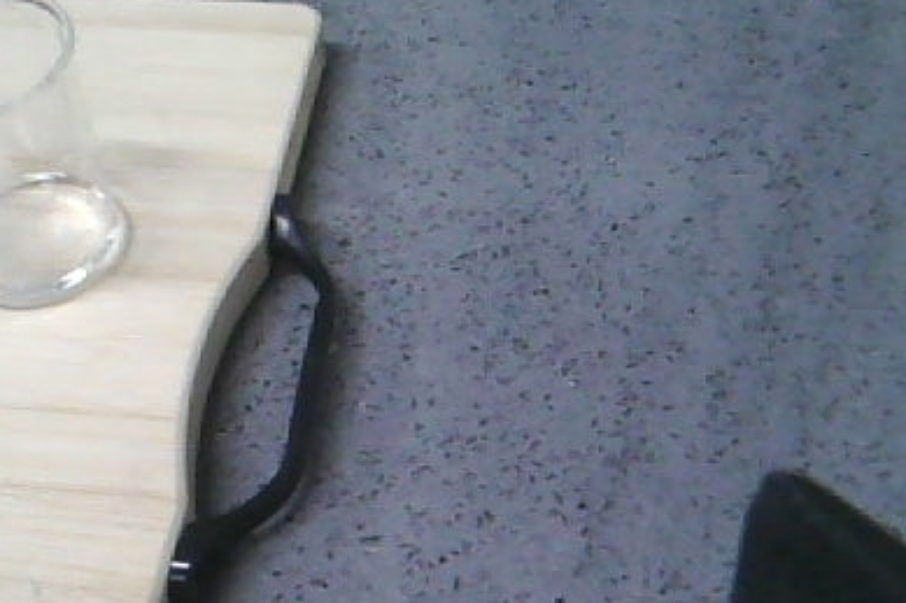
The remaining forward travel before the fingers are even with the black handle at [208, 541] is 0.096 m.
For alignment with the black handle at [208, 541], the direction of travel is left.
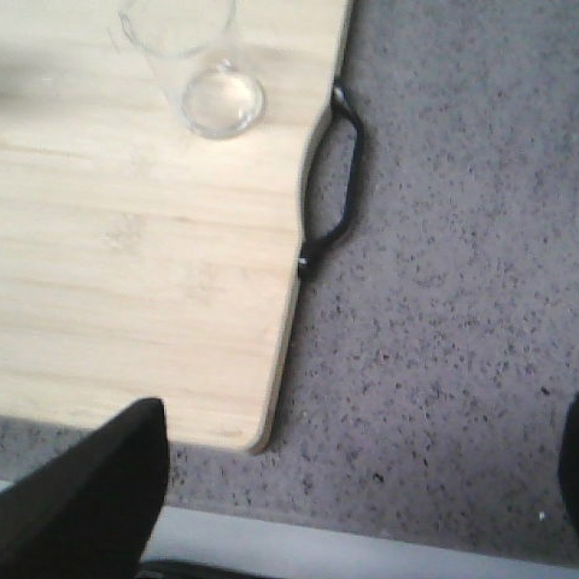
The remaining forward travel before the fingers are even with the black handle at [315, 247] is 0.168 m.
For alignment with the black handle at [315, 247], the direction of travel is left.
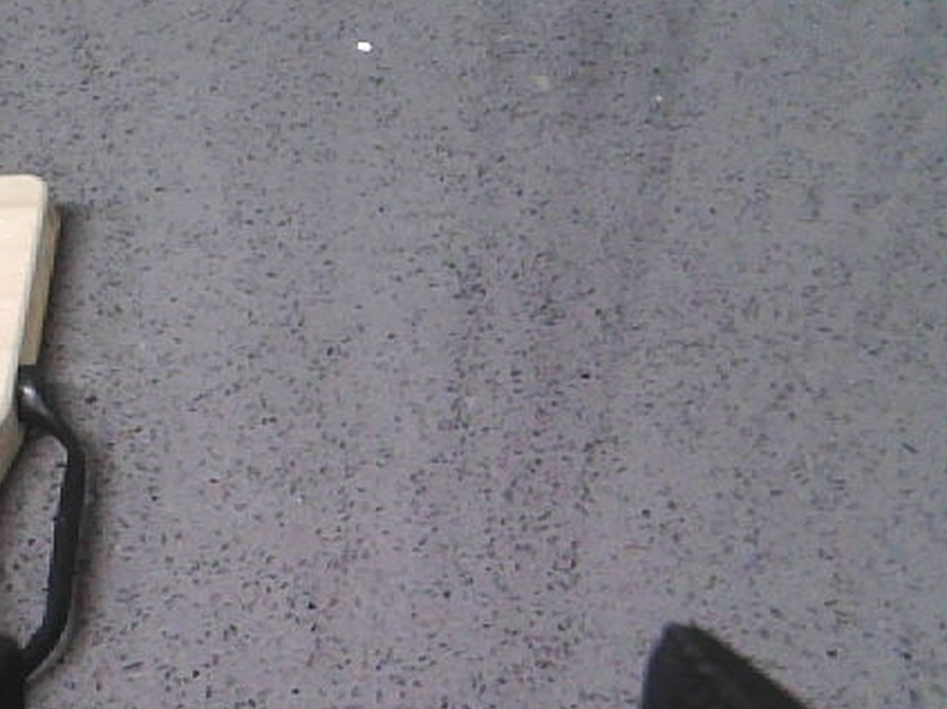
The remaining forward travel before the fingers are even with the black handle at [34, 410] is 0.191 m.
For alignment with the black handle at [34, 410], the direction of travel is left.
